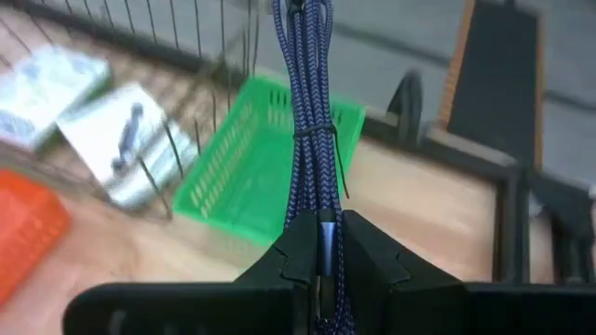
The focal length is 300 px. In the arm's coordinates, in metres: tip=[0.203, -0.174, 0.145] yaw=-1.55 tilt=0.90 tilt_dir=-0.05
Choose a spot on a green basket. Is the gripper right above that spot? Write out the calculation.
Green basket: pixel (244, 169)
Spot straight below the gripper: (293, 292)
Offset right in the image ≈ -0.050 m
Offset up in the image ≈ 0.111 m
Image right, in the arm's axes = (cos(yaw), sin(yaw)) = (cos(-1.55), sin(-1.55)) = (0.021, -1.000)
Image up, in the arm's axes = (-sin(yaw), cos(yaw)) = (1.000, 0.021)
Move = offset right · image right + offset up · image up = -0.050 · (0.021, -1.000) + 0.111 · (1.000, 0.021) = (0.110, 0.052) m
Target = tip + move = (0.203, -0.174) + (0.110, 0.052) = (0.313, -0.122) m
Length of the move = √(0.110² + 0.052²) = 0.122 m
Lined up (within 0.02 m)? 0.122 ≥ 0.02, so no
